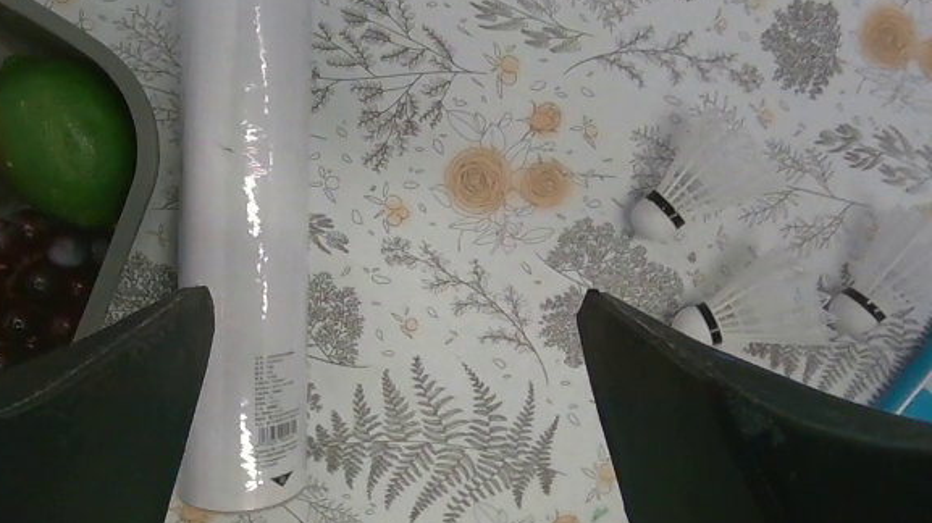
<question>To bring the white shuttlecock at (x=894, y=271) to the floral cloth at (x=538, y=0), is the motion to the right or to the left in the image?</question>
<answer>left</answer>
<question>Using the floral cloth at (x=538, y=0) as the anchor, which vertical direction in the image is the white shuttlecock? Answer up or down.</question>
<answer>down</answer>
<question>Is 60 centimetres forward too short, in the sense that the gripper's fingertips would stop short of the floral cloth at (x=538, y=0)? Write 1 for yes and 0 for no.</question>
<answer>0</answer>
